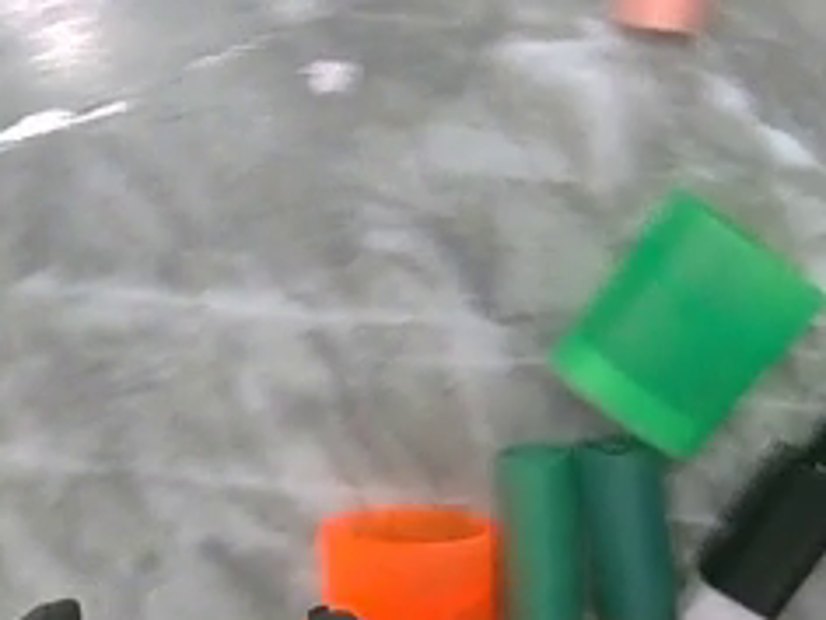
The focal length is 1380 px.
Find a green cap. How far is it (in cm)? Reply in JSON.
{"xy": [705, 310], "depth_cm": 18.9}
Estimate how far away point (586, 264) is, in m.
0.204
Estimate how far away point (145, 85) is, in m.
0.209
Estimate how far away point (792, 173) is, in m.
0.195
